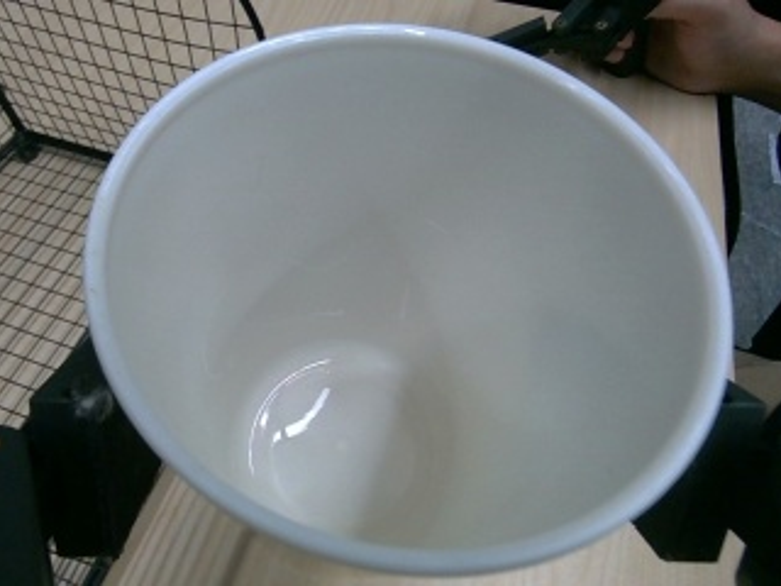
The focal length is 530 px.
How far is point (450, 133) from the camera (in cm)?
7.3
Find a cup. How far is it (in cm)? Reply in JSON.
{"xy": [411, 294], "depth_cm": 10.7}
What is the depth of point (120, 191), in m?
0.05
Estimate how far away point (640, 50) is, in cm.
36.8
